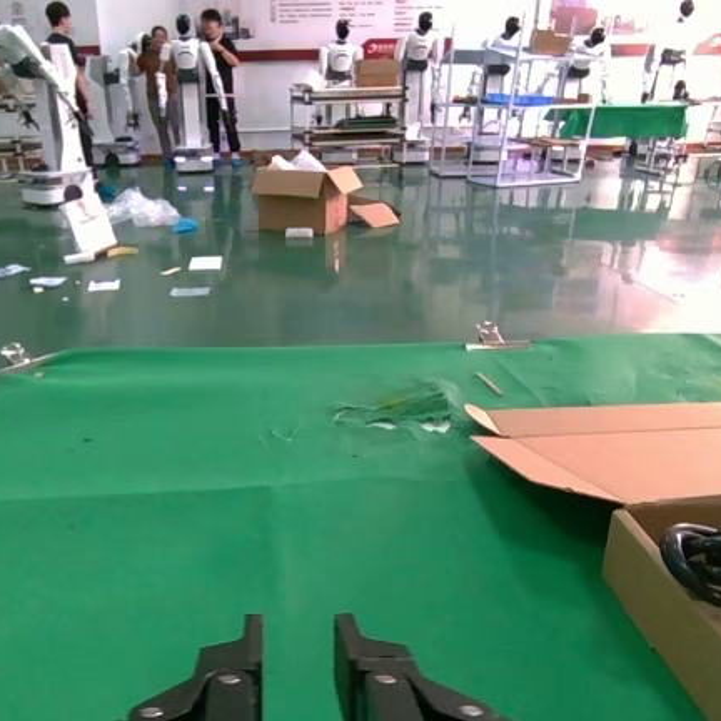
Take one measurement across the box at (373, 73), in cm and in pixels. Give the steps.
True size: about 31.5 cm
Edge pixels: (357, 73), (399, 73)
Size in the image = 399 - 357 = 42 px
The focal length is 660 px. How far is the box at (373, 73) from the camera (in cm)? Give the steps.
Distance from the camera = focal length * true size / size in the image = 660 * 31.5 / 42 = 495.0 cm
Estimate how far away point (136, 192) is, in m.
4.413
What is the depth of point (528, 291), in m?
3.063
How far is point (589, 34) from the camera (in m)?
4.426
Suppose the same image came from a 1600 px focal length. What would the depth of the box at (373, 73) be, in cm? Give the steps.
Distance from the camera = focal length * true size / size in the image = 1600 * 31.5 / 42 = 1200.0 cm
